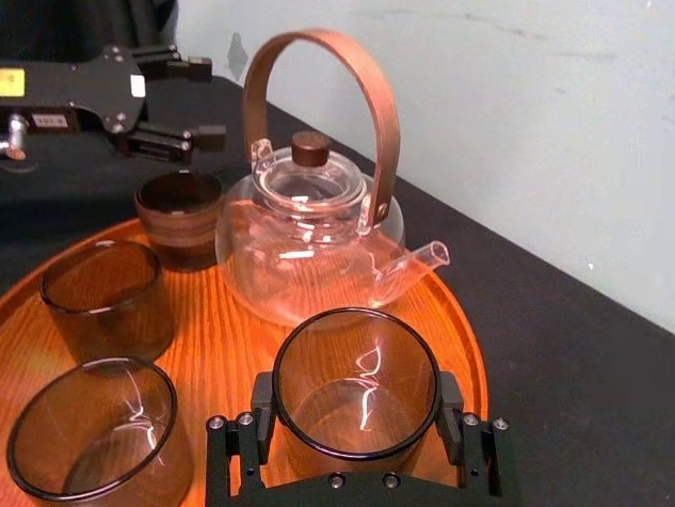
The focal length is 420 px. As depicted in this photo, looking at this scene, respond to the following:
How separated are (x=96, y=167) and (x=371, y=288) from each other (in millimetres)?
381

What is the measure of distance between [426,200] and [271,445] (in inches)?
12.79

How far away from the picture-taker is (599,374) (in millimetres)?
295

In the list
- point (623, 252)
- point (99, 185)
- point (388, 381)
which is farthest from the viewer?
point (99, 185)

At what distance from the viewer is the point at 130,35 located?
32.28 inches

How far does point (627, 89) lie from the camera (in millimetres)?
310

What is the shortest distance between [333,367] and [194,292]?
16.6 cm

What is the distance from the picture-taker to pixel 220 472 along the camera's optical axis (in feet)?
0.455

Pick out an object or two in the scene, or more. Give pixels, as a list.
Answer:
- glass [357, 371]

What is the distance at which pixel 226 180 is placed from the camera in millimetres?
486

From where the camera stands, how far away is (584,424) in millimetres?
262

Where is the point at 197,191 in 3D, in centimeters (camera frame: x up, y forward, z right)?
(5.3, 36.2, -12.0)

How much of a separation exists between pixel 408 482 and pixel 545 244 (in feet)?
1.134

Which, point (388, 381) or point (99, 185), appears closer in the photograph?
point (388, 381)

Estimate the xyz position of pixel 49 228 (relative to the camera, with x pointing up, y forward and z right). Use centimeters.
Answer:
(2.3, 38.6, -26.5)

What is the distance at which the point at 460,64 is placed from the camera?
0.409 meters

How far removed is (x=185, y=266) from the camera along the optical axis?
0.340m

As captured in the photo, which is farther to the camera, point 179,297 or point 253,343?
point 179,297
